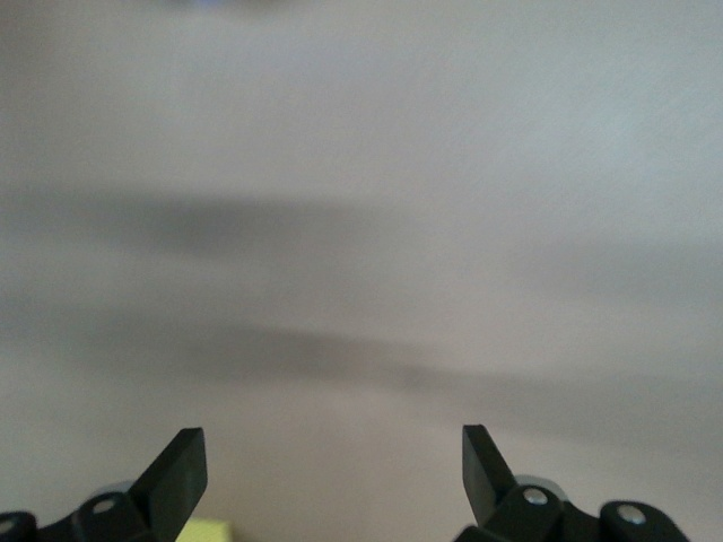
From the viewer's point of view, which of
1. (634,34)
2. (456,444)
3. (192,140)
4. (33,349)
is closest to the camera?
(634,34)

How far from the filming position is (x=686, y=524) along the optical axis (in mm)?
262

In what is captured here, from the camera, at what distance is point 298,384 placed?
0.27m

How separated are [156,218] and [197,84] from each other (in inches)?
3.16

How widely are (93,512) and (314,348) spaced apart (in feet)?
0.54

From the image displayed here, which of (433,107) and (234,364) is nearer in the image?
(433,107)

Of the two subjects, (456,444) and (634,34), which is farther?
(456,444)

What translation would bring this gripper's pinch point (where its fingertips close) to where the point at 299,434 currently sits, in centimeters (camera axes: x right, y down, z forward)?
(-3.0, 4.2, 11.2)

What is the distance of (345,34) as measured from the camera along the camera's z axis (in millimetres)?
225

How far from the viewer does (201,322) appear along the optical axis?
0.878ft

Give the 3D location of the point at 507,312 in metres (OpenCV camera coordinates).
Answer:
(0.081, 0.022, 0.246)

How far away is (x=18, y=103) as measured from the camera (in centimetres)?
25.2

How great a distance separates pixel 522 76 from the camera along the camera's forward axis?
0.22 metres

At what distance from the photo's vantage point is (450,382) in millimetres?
258

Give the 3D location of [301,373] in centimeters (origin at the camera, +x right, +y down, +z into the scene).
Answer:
(-3.8, 6.1, 26.6)

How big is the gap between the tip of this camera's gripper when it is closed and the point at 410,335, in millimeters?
101

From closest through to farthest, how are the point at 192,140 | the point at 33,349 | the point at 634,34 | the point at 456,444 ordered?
the point at 634,34 < the point at 192,140 < the point at 456,444 < the point at 33,349

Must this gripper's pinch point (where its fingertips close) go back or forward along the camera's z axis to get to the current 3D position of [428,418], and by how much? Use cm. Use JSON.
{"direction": "forward", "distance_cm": 10.0}

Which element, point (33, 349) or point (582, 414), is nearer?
point (582, 414)

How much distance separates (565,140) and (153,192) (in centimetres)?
23.0

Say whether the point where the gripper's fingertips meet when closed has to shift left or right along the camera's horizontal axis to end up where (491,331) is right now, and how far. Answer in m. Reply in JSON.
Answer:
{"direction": "right", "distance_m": 0.084}

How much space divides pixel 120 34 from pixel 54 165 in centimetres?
8.6

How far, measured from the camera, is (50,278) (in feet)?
0.90

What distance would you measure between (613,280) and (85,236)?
30.9cm

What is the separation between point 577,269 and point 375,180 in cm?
12.0

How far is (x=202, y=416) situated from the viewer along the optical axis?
0.28m

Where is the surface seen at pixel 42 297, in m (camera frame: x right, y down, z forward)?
(-0.207, 0.016, 0.279)
